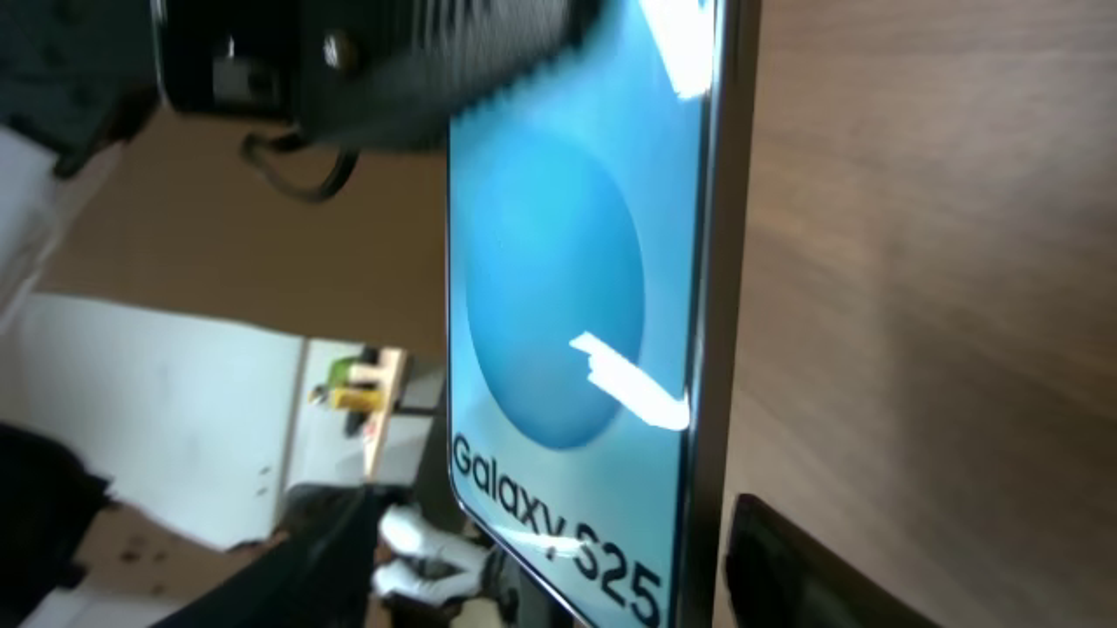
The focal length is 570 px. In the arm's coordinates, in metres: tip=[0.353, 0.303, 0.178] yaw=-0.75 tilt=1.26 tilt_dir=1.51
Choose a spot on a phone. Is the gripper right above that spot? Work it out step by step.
Phone: at (583, 225)
Going straight down, the gripper lands at: (552, 519)
Gap right in the picture ≈ 0.030 m
Gap up in the picture ≈ 0.038 m
Picture right, in the arm's axes = (cos(yaw), sin(yaw)) = (cos(-0.75), sin(-0.75)) = (0.732, -0.682)
Picture up, in the arm's axes = (-sin(yaw), cos(yaw)) = (0.682, 0.732)
Move = gap right × picture right + gap up × picture up = 0.030 × (0.732, -0.682) + 0.038 × (0.682, 0.732) = (0.048, 0.007) m
Target = tip + move = (0.353, 0.303) + (0.048, 0.007) = (0.401, 0.310) m
Length of the move = √(0.048² + 0.007²) = 0.049 m
Lined up (within 0.02 m)? 0.049 ≥ 0.02, so no
